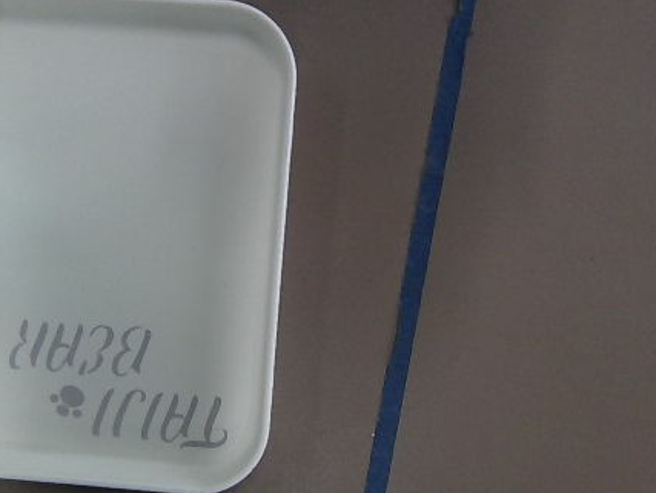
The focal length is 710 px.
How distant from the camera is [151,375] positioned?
0.328 meters

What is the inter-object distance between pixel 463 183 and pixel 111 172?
16.2 cm

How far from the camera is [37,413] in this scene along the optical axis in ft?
1.068

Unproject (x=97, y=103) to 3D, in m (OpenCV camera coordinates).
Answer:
(-0.105, -0.066, 0.319)

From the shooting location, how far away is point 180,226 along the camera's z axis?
0.324m

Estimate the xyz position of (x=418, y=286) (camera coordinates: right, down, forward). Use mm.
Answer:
(42, 19, 334)

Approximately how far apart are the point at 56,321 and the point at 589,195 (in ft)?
0.832

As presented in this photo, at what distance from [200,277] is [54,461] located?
11.2cm

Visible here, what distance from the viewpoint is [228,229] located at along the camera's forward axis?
1.068 ft

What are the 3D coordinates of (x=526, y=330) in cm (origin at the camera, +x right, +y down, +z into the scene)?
(9.2, 3.9, 33.8)

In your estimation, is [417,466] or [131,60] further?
[417,466]

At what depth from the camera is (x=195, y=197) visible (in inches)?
12.75

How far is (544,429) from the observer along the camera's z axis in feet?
1.122

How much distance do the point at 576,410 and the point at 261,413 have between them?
148 millimetres

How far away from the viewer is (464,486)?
13.44 inches

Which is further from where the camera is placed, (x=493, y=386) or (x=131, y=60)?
(x=493, y=386)

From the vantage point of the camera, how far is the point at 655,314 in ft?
1.120

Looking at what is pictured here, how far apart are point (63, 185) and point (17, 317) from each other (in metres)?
0.066

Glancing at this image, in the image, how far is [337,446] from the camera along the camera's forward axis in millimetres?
336

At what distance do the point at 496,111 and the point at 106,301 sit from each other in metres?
0.200
